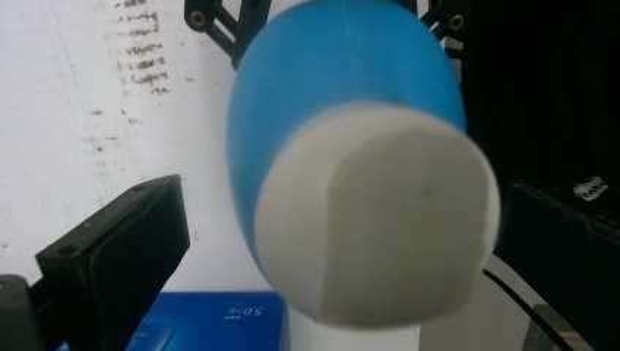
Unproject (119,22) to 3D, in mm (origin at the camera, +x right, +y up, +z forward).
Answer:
(-149, 119, 245)

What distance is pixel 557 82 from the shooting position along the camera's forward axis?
1.063 ft

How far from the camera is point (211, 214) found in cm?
29.5

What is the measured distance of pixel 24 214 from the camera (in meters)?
0.295

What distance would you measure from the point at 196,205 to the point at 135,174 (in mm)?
60

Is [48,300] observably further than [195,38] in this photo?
No

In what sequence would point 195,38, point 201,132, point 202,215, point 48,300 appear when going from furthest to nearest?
1. point 202,215
2. point 201,132
3. point 195,38
4. point 48,300

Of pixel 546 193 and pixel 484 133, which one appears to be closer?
pixel 546 193

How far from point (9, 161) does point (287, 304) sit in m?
0.287

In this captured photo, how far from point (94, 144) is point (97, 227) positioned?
0.243 metres

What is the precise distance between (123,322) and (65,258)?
0.025 meters

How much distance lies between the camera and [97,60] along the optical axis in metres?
0.253

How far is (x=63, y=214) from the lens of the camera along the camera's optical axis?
0.969 feet

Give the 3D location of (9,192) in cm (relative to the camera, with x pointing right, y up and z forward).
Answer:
(-27.5, -1.5, 28.9)

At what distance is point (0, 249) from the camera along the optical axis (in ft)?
1.008

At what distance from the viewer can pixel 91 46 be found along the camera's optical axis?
250mm

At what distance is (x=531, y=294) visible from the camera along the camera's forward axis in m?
1.120
